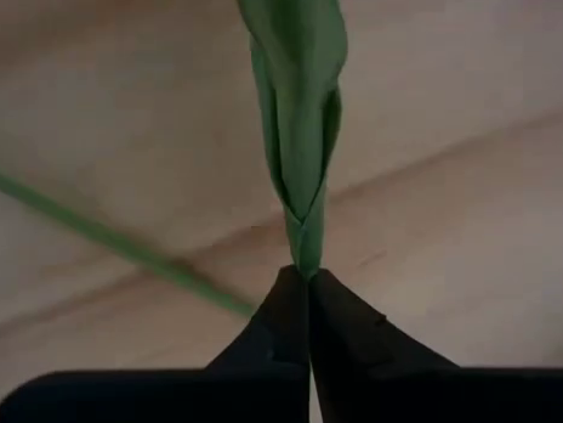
Tell me which of the surface at (114, 35) and the surface at (94, 342) is more distant from the lens.
surface at (94, 342)
How far back from the lens is the surface at (235, 268), in m? Round it. Leave out the unit.
0.14
Estimate how far from the lens the surface at (6, 30) is. (Unit: m) Round it. Leave out the unit.
0.10
